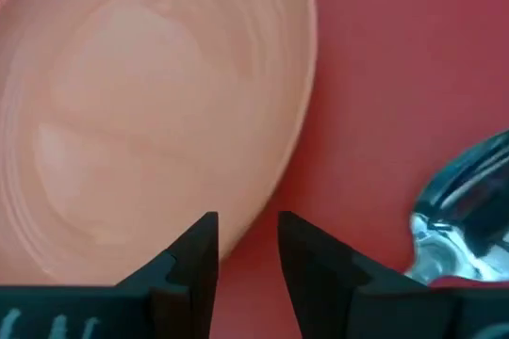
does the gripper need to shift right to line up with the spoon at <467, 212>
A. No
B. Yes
B
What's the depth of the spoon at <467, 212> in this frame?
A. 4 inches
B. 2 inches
A
